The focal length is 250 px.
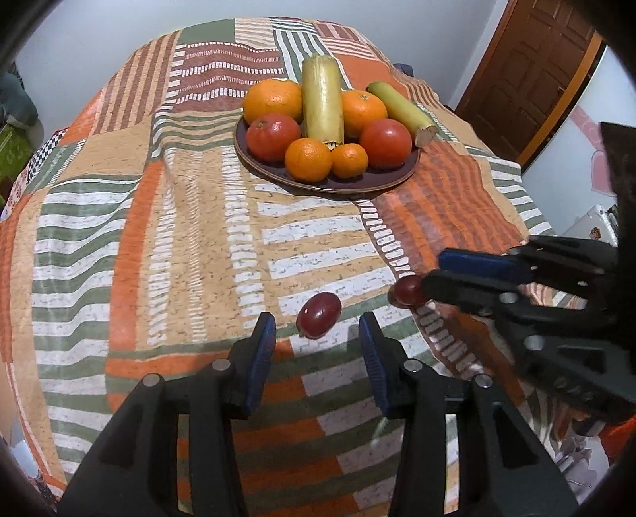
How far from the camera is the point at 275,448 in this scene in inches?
3.56

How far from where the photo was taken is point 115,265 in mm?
129

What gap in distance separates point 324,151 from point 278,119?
5.1cm

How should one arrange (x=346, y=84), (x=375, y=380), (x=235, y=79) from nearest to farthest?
(x=375, y=380)
(x=235, y=79)
(x=346, y=84)

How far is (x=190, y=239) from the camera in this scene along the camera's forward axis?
158 millimetres

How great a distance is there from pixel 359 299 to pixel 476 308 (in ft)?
0.23

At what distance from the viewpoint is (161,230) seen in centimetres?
16.0

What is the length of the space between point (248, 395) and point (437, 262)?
0.15 meters

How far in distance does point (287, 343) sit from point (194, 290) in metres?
0.07

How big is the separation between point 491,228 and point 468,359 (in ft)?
0.47

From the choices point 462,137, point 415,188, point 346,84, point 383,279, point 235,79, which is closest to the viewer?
point 383,279

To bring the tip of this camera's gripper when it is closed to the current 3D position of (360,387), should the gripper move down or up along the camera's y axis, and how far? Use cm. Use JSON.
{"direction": "down", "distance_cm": 3.5}

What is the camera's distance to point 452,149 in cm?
26.8

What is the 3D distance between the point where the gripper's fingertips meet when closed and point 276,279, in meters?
0.04

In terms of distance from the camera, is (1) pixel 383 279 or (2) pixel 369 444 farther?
(1) pixel 383 279

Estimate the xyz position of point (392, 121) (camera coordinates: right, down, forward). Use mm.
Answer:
(67, -122, 191)

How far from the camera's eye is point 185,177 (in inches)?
6.96

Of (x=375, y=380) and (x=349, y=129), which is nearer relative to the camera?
(x=375, y=380)

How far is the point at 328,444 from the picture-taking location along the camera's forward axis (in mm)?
94

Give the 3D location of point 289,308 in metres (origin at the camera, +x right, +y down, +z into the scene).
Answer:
(-0.017, 0.030, 0.140)

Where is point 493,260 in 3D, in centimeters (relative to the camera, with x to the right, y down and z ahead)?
(9.7, 0.2, 11.1)

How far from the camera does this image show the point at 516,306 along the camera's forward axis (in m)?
0.08

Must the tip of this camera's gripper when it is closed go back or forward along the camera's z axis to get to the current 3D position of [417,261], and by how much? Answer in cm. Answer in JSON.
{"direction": "forward", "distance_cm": 3.5}

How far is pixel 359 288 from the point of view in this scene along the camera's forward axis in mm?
150

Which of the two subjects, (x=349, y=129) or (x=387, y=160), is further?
(x=349, y=129)

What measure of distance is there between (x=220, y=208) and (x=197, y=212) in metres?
0.02

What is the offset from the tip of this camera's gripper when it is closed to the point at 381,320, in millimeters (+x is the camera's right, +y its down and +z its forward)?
(38, 4, 9)
